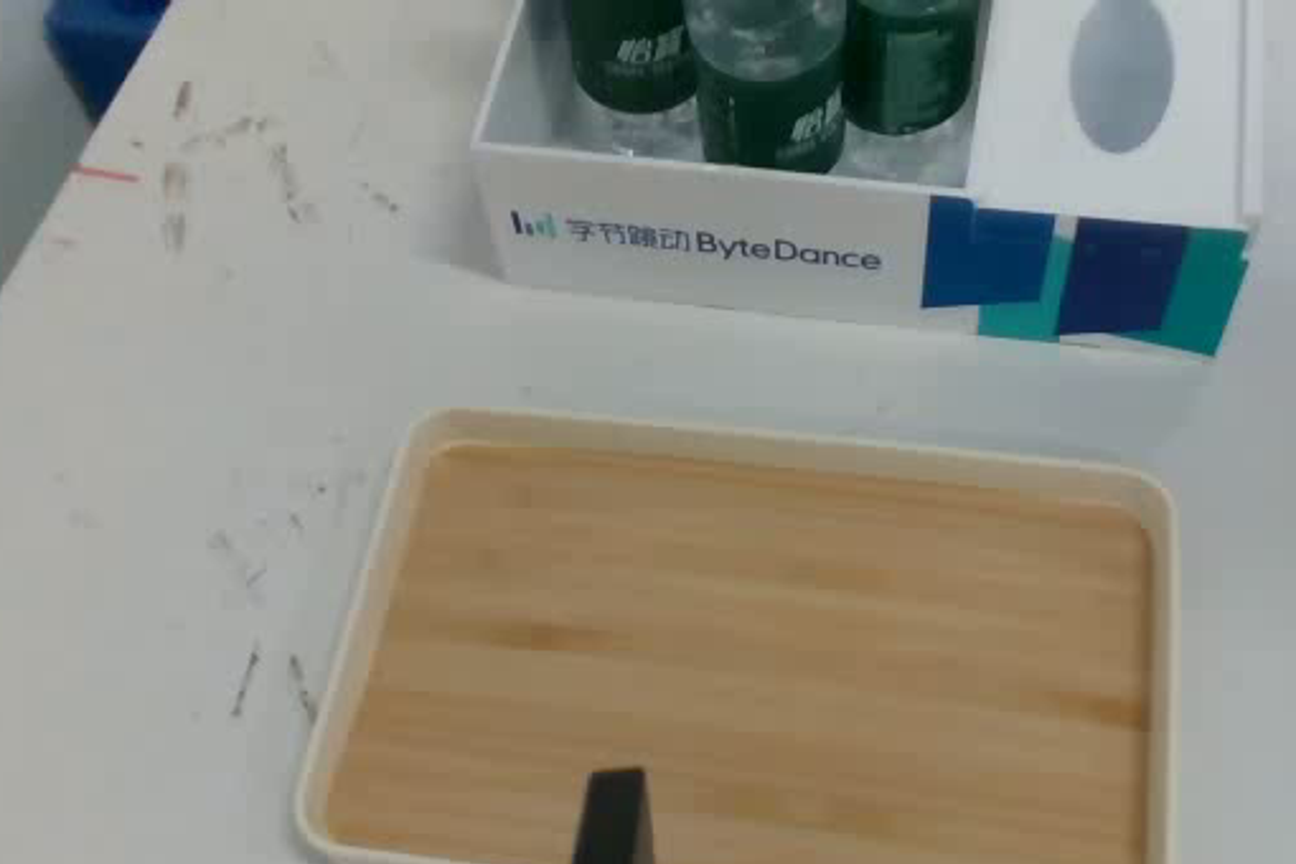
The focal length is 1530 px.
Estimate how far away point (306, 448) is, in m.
0.63
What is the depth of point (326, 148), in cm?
70.8
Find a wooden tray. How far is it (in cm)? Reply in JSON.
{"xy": [748, 689], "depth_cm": 56.2}
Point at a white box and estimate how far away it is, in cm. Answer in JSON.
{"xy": [862, 242], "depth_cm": 60.4}
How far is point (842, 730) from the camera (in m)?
0.55
